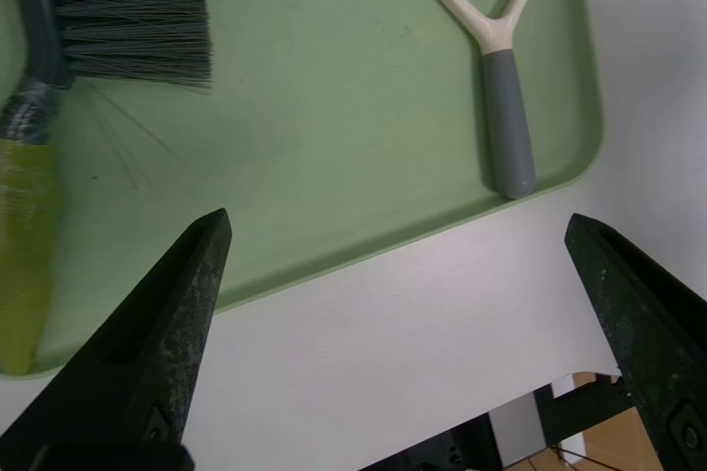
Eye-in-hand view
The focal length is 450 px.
To reach the grey handle @ (x=507, y=122), does the green tray @ (x=326, y=143) need to go left or right, judging by the image?

Right

Which horizontal direction does the brush @ (x=108, y=31) take toward the grey handle @ (x=507, y=122) in this image, right or left?

Right

Considering only width, is the grey handle @ (x=507, y=122) too wide to pass between fingers opened to 35 millimetres? Yes or no?

No

Image-space vertical direction of the brush @ (x=108, y=31) relative to the green tray @ (x=326, y=143): up or down?

Up

Vertically in the frame, which direction is the grey handle @ (x=507, y=122) from the brush @ (x=108, y=31): down or up?

Down

